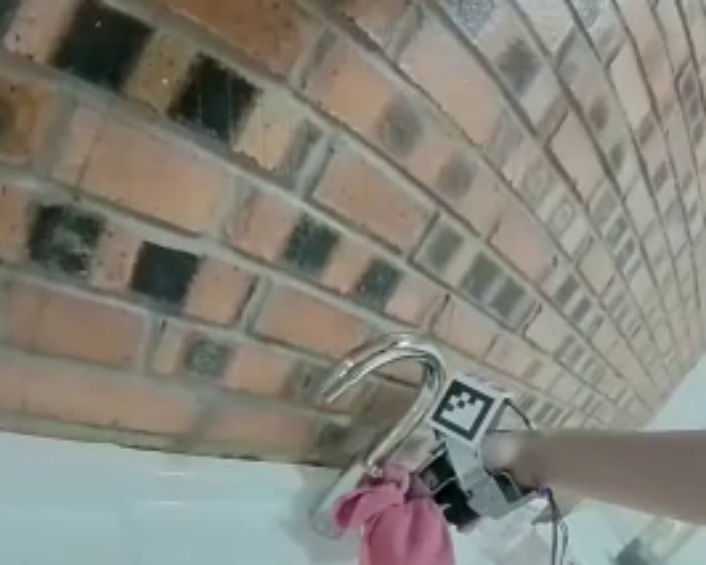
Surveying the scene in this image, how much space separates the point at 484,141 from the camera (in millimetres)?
376

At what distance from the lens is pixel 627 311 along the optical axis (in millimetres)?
675

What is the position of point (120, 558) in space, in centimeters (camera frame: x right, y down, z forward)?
(-20.3, 21.2, 25.6)

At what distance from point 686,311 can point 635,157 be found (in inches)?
24.98

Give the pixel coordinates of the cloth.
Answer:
(402,529)

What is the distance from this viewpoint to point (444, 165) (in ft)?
1.21

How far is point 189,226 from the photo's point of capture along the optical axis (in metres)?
0.29

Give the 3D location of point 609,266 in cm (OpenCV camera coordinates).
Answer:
(39.5, -4.5, 57.0)

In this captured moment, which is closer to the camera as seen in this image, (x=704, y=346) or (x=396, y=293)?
(x=396, y=293)

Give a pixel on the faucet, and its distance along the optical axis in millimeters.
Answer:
(407, 428), 381 millimeters

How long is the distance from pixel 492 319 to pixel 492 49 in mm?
300

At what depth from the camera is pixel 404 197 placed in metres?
0.36

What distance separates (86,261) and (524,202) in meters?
0.41

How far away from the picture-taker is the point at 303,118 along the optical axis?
30.0cm

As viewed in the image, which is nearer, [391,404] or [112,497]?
[112,497]

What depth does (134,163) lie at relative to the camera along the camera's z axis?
0.851 ft

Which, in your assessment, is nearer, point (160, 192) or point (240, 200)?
point (160, 192)

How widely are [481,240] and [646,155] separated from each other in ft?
1.03

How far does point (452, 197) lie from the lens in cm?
38.7
